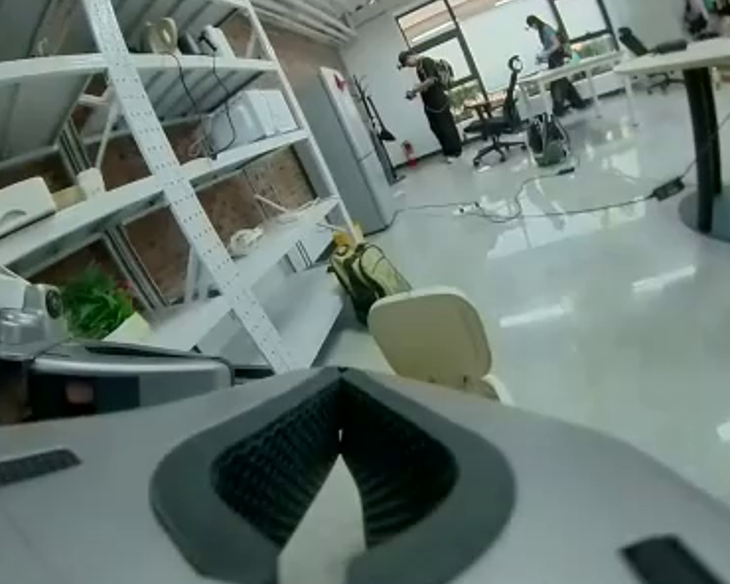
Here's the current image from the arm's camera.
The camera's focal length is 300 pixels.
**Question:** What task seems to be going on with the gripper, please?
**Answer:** Holding or approaching a pale, pointed object

**Question:** Let me know the depth of pixel [502, 362]. A rough figure will do.
**Answer:** 103 centimeters

**Question:** What's the depth of pixel [206, 143] in this frame? A rough figure will do.
**Answer:** 124 centimeters

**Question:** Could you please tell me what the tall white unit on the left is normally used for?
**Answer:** It is a shelving unit, normally used for storing items.

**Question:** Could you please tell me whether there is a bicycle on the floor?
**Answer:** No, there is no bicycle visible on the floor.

**Question:** Depth of the spot seen at [433, 334] from the viewer? A rough figure will do.
**Answer:** 50 centimeters

